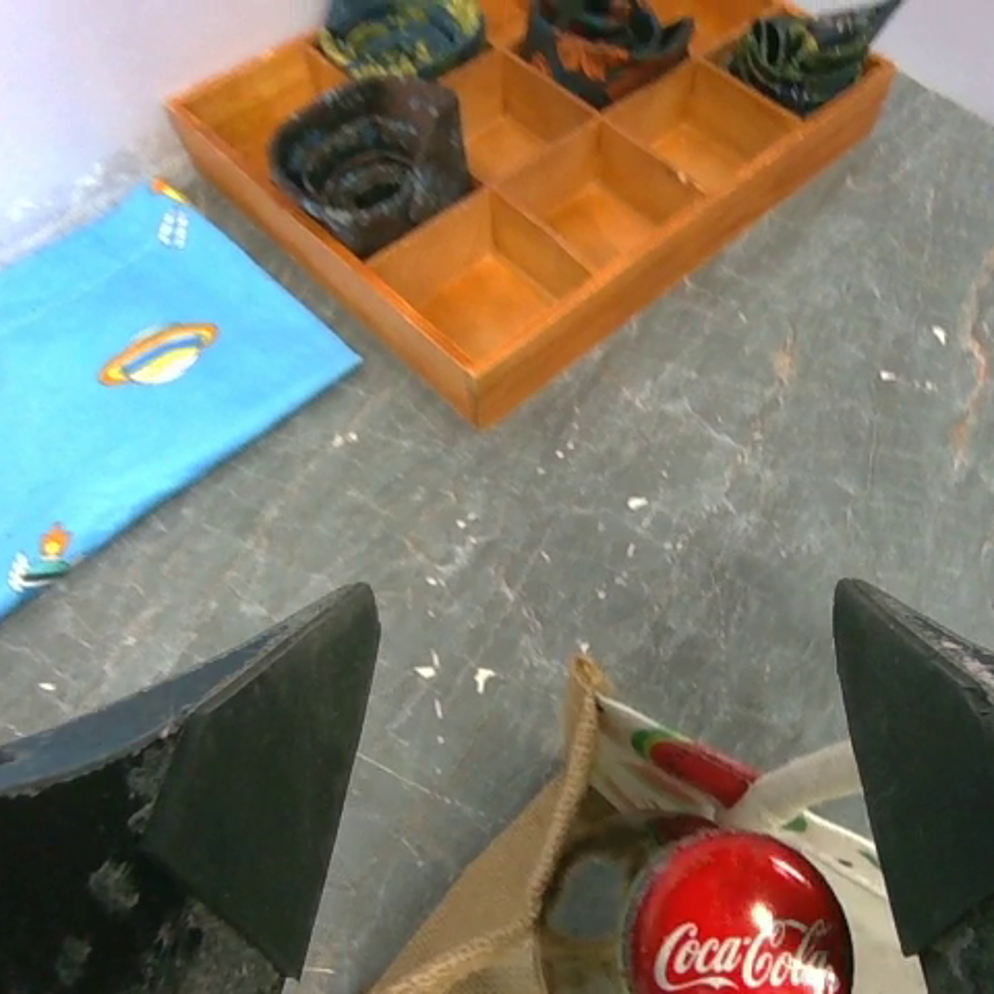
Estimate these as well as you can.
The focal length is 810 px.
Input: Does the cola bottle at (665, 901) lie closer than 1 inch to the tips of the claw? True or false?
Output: false
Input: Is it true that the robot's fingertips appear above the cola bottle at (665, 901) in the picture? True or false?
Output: true
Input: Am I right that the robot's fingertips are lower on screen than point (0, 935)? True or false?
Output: false
